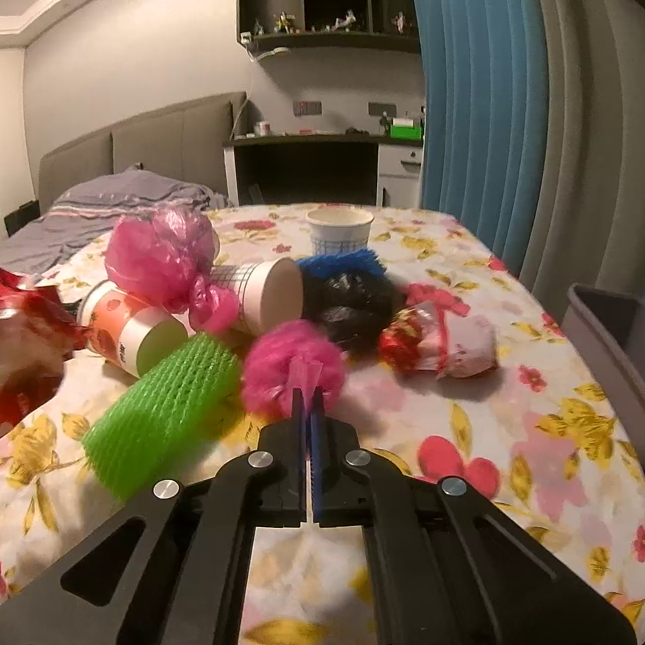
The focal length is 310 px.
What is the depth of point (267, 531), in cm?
13.2
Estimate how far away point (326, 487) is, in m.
0.07
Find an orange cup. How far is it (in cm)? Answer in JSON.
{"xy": [129, 330], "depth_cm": 19.1}
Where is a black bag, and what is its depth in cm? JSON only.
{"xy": [353, 303], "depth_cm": 23.3}
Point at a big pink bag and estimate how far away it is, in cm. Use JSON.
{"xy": [164, 256], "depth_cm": 19.9}
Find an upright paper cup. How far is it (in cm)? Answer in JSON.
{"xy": [340, 236], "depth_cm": 28.6}
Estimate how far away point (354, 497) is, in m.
0.07
